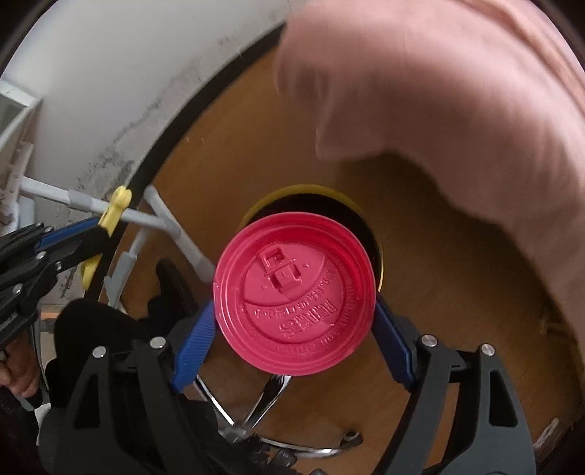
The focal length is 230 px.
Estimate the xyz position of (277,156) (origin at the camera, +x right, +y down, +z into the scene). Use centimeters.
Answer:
(-5.1, -25.5, 65.1)

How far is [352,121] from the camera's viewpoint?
267mm

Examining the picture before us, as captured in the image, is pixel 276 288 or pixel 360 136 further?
pixel 360 136

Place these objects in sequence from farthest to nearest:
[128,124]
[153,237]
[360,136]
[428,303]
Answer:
[153,237], [128,124], [428,303], [360,136]

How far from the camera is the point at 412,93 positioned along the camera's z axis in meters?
0.170

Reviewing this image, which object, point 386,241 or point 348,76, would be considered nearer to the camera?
point 348,76

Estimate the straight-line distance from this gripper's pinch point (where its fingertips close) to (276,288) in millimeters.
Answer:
17

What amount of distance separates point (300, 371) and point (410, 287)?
0.502 meters

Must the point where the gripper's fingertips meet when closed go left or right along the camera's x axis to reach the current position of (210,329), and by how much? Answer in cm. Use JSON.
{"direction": "left", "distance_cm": 4.2}

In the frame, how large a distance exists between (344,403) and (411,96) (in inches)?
27.33

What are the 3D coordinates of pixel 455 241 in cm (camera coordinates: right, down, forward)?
(42.4, 0.5, 47.8)

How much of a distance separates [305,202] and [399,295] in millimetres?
346

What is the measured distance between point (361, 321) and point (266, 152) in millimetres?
656

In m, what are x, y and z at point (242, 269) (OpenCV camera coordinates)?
(-0.029, 0.017, 0.124)

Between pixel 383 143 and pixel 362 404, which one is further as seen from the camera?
pixel 362 404

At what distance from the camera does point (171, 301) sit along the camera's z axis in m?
0.586

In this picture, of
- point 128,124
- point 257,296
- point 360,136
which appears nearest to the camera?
point 257,296

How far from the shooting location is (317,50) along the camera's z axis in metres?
0.207

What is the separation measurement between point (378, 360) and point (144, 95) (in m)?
1.117

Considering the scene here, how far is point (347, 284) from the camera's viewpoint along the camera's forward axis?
114 millimetres

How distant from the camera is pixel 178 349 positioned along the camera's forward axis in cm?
6.9

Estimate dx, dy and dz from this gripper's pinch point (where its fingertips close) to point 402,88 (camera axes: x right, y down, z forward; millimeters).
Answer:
(111, -193, 44)

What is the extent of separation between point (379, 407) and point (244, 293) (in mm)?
626

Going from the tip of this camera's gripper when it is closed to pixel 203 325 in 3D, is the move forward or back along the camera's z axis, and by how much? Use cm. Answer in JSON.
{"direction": "back", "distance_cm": 4.0}

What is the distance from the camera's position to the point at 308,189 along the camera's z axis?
340 millimetres

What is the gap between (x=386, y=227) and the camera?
1.767 ft

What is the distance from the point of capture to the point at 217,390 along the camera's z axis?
606mm
